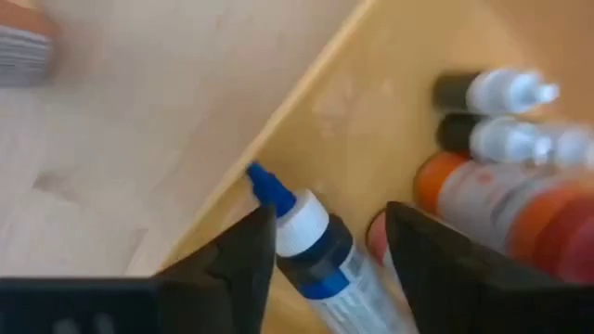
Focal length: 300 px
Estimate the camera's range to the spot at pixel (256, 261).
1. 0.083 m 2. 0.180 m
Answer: 1. 0.083 m
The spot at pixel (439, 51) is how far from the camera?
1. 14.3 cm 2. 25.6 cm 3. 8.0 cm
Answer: 1. 14.3 cm
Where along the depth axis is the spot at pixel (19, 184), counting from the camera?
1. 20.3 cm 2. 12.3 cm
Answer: 2. 12.3 cm
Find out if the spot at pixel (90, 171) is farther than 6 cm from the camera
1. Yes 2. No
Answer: 1. Yes
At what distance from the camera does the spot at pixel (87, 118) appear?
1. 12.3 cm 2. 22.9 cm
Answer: 1. 12.3 cm
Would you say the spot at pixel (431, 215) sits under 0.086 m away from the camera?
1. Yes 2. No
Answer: 2. No
